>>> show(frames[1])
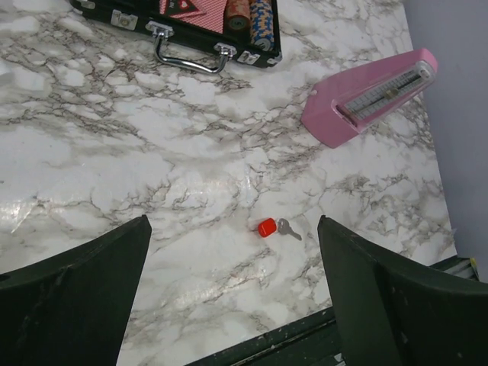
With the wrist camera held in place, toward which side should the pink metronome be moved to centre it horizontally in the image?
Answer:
left
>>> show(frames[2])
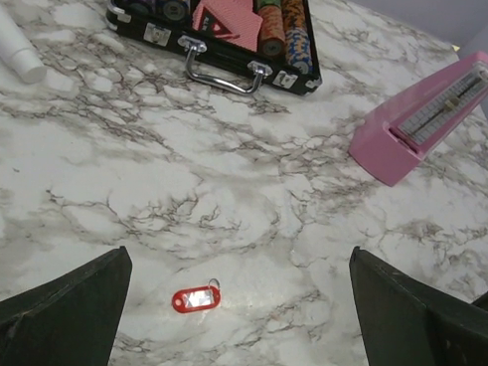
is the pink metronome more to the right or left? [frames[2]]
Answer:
right
